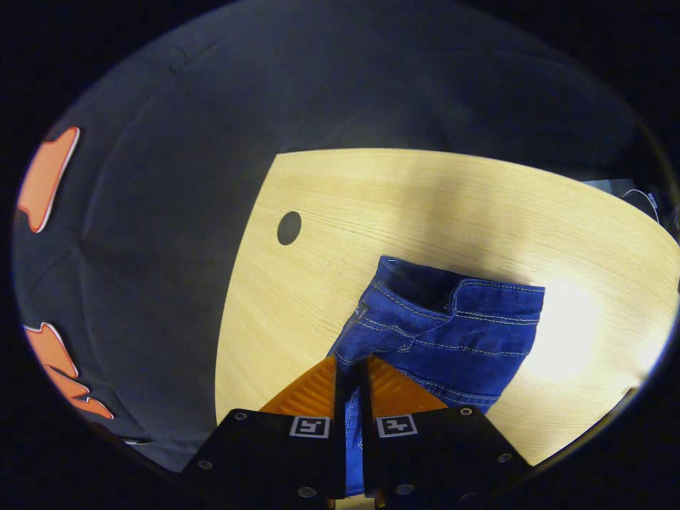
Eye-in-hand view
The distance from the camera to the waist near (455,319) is 14.4 cm.
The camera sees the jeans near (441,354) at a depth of 14.4 cm.
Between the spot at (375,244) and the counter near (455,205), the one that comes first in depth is the counter near (455,205).
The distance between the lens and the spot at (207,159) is 31.2 cm.
